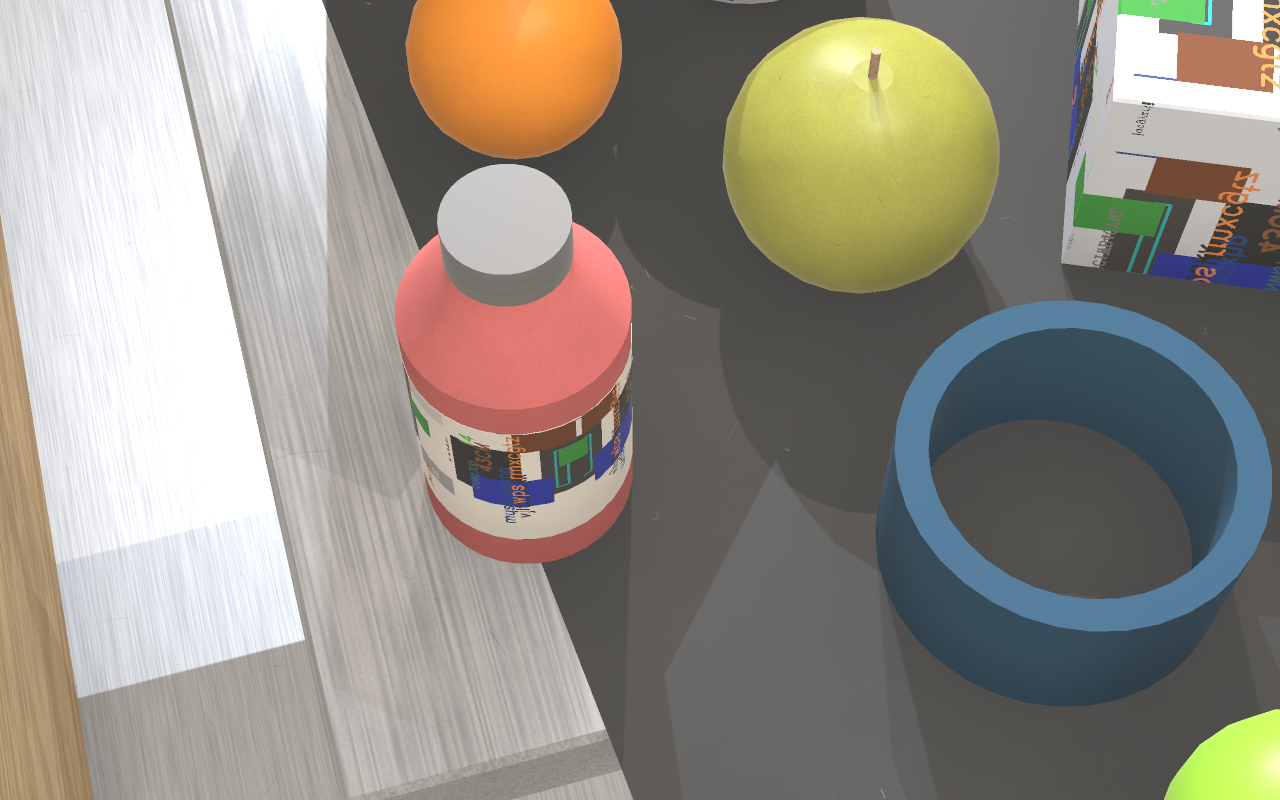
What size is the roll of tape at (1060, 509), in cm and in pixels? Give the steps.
Physical span ≈ 10.4 cm
Edges: (974, 683), (1155, 321)
Span in the image = √((1155 - 974)² + (683 - 321)²) = 405 px
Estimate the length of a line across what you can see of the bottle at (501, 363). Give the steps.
Physical span ≈ 5.4 cm
Edges: (403, 365), (631, 362)
Span in the image = √((631 - 403)² + (365 - 362)²) = 228 px
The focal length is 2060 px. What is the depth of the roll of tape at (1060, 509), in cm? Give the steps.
Depth = focal length × physical span / span in the image = 2060 × 10.4 / 405 = 52.9 cm
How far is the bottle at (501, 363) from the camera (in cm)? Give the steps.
Depth = focal length × physical span / span in the image = 2060 × 5.4 / 228 = 48.8 cm
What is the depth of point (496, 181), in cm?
46.4
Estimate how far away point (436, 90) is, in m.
0.580
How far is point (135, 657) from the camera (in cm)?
134.6
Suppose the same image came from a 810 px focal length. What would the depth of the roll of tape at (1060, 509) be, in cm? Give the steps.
Depth = focal length × physical span / span in the image = 810 × 10.4 / 405 = 20.8 cm
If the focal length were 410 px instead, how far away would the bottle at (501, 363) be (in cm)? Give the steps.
Depth = focal length × physical span / span in the image = 410 × 5.4 / 228 = 9.7 cm
